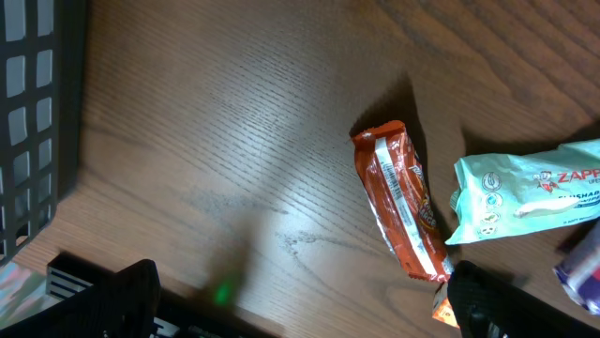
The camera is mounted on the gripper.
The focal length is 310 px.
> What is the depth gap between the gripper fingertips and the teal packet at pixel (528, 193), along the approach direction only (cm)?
11.4
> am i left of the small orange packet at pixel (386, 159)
yes
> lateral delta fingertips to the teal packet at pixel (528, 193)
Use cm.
right 16.1
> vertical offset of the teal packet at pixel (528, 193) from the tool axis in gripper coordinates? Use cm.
down 3.7
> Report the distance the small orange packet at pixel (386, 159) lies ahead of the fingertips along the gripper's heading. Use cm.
14.1
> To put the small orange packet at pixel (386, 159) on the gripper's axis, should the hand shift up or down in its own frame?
down
